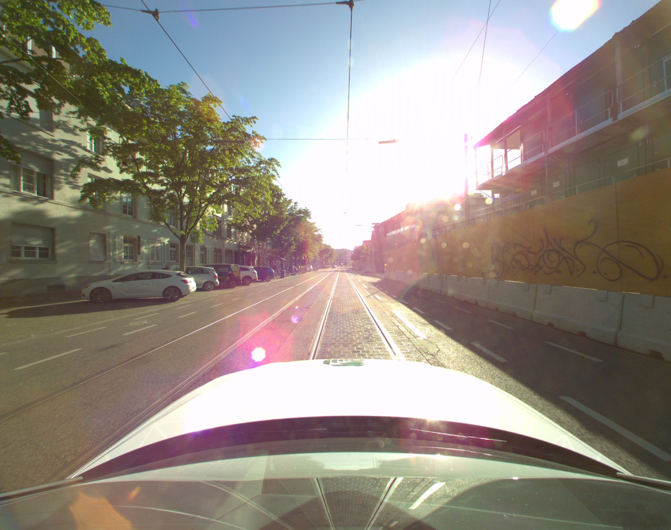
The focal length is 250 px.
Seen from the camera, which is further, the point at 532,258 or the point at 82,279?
the point at 82,279

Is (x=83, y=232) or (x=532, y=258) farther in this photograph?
(x=83, y=232)

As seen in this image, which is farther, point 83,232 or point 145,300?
point 83,232

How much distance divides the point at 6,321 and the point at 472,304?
50.2 ft

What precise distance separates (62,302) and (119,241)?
5747 mm

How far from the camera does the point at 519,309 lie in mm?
7108

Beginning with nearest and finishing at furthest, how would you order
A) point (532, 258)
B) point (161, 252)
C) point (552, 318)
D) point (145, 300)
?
point (552, 318)
point (532, 258)
point (145, 300)
point (161, 252)

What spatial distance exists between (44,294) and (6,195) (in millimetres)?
4462

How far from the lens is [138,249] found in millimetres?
14504

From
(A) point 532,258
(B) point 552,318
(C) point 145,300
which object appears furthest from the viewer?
(C) point 145,300

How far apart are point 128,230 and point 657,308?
23.0m

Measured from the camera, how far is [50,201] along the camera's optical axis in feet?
39.8

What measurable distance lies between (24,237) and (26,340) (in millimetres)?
9418

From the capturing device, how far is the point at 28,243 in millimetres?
11411

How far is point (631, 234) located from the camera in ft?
14.6

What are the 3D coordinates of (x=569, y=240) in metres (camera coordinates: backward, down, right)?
(-5.65, -0.51, 5.17)

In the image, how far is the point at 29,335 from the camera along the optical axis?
610cm

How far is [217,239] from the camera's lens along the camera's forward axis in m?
28.5

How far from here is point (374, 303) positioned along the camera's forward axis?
967cm

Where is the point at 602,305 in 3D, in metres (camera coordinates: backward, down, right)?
(-4.95, 0.82, 5.18)

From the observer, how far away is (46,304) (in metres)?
10.5

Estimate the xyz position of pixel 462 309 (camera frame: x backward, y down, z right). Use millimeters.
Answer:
(-8264, 1506, 4020)

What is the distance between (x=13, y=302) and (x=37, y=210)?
4.23 m
